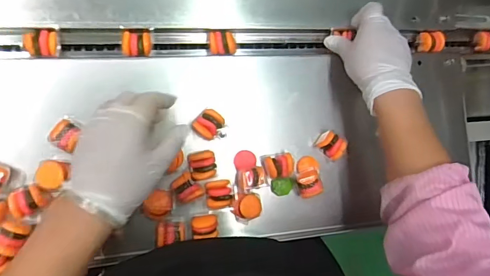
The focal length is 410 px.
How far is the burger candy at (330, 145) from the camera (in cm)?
53.2
